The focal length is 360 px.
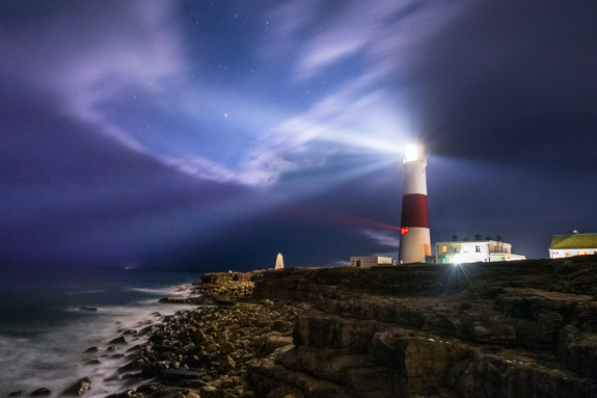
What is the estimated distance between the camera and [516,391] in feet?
17.6

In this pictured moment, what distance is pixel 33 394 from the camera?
42.7 feet

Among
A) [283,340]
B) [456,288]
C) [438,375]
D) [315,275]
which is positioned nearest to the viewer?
[438,375]

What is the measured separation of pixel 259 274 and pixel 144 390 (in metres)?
59.6

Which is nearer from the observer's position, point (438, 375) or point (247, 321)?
point (438, 375)

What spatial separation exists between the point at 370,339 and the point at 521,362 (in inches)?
148

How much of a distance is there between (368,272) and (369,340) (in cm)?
597

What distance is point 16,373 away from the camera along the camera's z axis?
1615 cm

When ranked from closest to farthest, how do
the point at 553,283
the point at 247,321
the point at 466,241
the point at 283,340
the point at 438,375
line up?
the point at 438,375, the point at 553,283, the point at 283,340, the point at 247,321, the point at 466,241

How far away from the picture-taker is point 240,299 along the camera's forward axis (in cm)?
4010

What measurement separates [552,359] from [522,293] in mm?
2098

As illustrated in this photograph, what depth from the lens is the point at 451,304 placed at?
8631 millimetres

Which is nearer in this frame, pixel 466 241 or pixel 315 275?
pixel 315 275

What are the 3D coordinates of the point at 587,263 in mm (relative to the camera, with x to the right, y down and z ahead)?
(6633, 1550, 8572)

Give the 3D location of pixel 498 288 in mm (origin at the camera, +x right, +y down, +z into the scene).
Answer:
(4713, 2175, 8625)

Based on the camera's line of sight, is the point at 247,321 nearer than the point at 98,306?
Yes

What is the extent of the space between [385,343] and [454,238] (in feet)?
115

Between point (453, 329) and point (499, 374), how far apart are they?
182 cm

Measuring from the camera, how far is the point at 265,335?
1668 centimetres

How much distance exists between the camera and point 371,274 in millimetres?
13956

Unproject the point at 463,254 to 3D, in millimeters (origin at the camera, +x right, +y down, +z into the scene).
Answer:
(16664, 5858, 37006)

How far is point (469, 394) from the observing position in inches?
232

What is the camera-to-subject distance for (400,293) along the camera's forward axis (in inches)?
459
